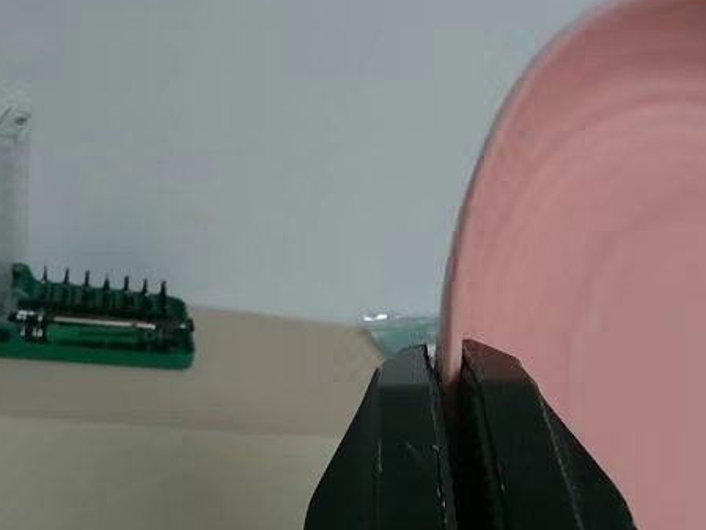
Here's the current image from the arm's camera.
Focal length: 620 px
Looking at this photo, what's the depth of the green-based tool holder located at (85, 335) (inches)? 19.6 inches.
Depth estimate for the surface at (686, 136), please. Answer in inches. 6.0 inches.
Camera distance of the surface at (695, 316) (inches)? 5.4 inches.
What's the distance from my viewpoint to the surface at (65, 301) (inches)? 20.8 inches.
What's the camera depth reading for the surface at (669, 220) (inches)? 5.7 inches.
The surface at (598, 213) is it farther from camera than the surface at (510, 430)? Yep.
